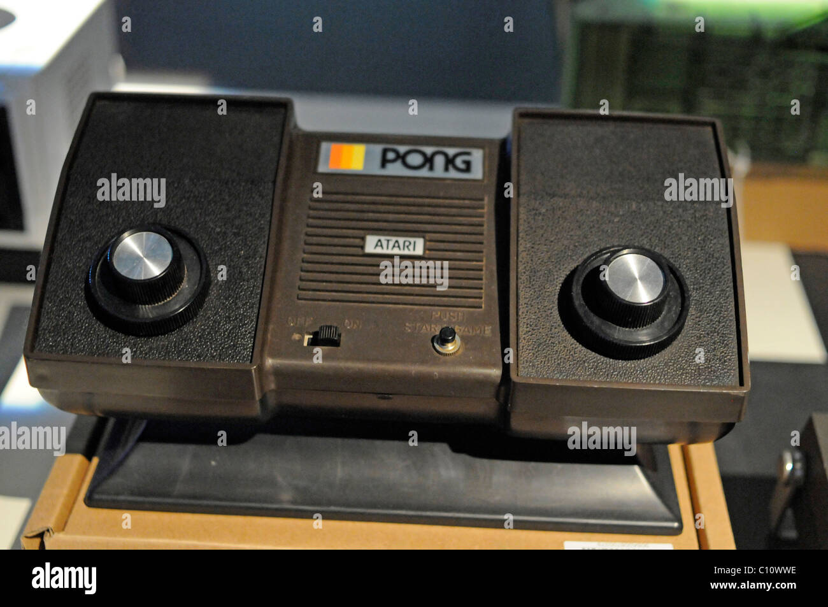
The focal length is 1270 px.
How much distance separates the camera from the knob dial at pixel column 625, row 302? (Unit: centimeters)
approximately 60.1 cm
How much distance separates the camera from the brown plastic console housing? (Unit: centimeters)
approximately 64.5 cm
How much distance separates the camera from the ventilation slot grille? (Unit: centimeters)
approximately 66.3 cm
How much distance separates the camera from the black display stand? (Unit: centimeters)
approximately 67.3 cm
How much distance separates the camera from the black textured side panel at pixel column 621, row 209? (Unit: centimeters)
approximately 64.7 cm
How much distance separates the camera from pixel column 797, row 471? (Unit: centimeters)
approximately 70.2 cm
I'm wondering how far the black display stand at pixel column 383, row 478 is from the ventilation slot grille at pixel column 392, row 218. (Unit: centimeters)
approximately 13.8 cm
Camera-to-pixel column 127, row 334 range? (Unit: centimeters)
approximately 62.1 cm
